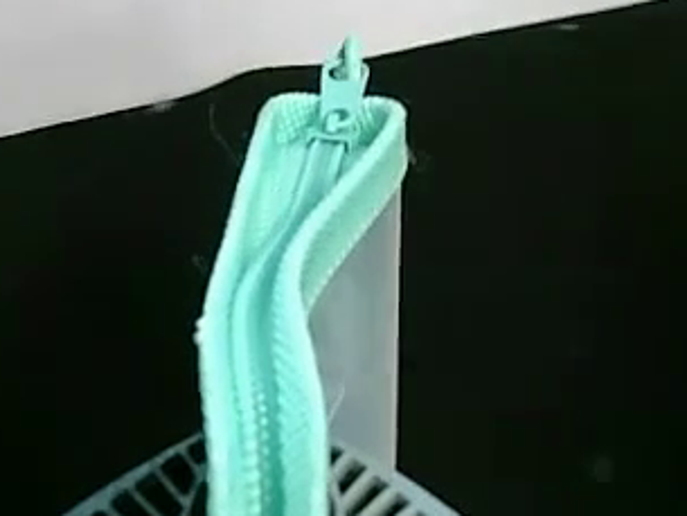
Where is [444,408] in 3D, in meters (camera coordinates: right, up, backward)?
(0.030, -0.045, -0.301)

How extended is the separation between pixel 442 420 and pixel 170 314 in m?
0.096

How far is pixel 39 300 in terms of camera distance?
34.3 cm

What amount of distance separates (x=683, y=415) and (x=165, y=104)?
0.667 ft

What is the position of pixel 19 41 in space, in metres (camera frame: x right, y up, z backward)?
(-0.124, 0.082, -0.392)

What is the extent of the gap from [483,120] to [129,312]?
0.132 m

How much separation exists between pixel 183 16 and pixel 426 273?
0.143 metres

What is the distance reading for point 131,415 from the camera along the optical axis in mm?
320

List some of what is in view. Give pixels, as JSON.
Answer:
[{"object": "teal-edged clear pouch", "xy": [282, 327]}]

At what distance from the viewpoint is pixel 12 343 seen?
33.8 centimetres

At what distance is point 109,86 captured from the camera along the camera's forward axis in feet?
1.235

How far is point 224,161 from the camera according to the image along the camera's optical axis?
353 mm

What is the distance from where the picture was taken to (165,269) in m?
0.339

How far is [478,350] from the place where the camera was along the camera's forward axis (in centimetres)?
30.7

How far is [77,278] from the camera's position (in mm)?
344
